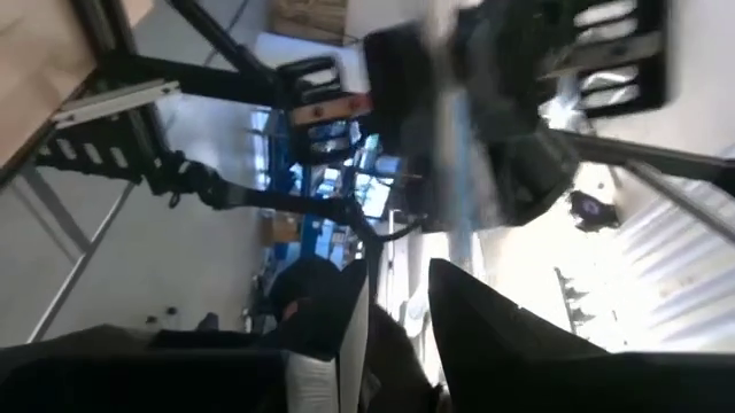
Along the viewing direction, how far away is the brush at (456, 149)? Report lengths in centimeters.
~12.6 cm.
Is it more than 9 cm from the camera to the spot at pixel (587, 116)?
Yes.
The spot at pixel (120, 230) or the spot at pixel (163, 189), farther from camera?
The spot at pixel (120, 230).
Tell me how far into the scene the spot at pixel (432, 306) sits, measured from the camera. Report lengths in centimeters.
~9.9 cm.
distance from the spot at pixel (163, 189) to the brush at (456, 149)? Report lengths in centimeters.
~73.1 cm.
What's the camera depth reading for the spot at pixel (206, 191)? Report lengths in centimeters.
~71.0 cm.
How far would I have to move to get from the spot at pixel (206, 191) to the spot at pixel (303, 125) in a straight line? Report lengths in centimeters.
~57.1 cm.
